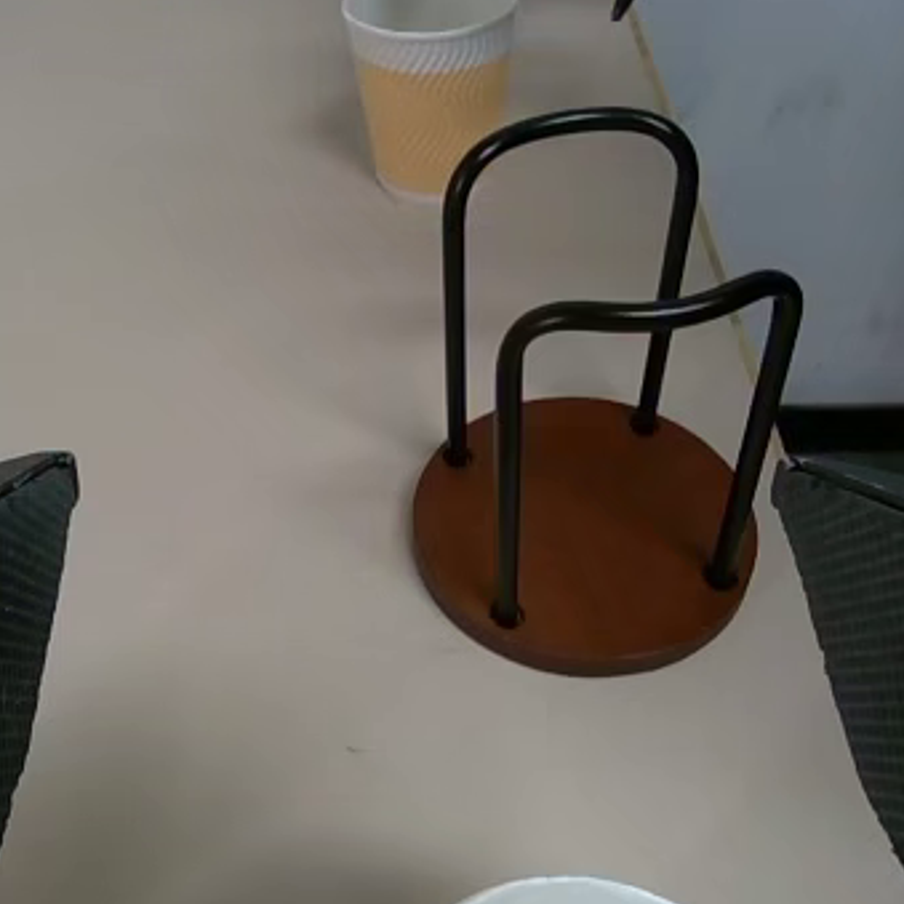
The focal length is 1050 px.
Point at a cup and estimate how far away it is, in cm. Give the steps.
Position in the image: (446, 46)
Edge pixels: (363, 95), (506, 66)
Size in the image = √((506 - 363)² + (95 - 66)²) = 146 px
Actual size ≈ 5.9 cm
Distance = focal length · actual size / size in the image = 1050 · 5.9 / 146 = 42.4 cm
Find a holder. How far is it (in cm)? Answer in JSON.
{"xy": [612, 590], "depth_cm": 29.5}
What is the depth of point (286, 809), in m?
0.267
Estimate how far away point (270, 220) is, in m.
0.455
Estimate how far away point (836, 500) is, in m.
0.093
